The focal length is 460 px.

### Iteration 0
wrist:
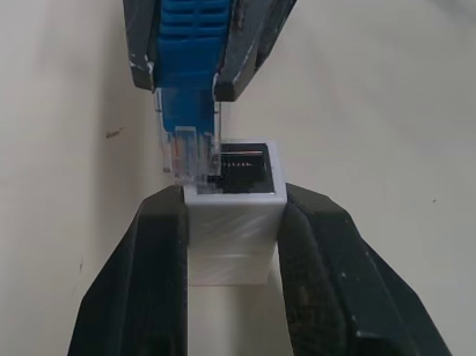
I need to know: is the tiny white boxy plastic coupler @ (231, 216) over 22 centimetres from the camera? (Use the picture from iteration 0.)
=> no
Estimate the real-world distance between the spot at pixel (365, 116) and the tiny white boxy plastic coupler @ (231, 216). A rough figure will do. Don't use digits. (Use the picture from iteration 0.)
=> eight centimetres

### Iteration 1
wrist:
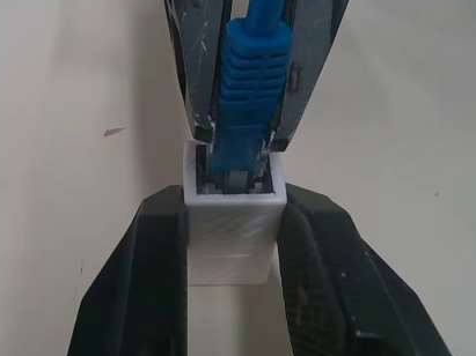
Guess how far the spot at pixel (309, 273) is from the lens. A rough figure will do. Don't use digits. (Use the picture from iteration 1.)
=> eight centimetres
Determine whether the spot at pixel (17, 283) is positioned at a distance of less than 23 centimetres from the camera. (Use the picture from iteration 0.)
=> yes
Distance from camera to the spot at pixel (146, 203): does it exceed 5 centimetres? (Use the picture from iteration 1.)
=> yes
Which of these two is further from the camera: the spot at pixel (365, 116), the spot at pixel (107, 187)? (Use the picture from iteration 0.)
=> the spot at pixel (365, 116)
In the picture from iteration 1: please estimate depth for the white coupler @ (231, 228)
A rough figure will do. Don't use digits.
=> nine centimetres
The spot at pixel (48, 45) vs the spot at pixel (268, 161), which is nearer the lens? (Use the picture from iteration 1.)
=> the spot at pixel (268, 161)
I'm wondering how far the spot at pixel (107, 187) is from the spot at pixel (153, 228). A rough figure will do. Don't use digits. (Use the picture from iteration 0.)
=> six centimetres
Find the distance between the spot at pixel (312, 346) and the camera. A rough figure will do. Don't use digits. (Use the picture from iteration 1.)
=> seven centimetres
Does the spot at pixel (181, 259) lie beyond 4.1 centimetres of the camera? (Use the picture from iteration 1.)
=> yes
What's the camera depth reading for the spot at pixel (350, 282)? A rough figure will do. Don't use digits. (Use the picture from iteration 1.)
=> seven centimetres
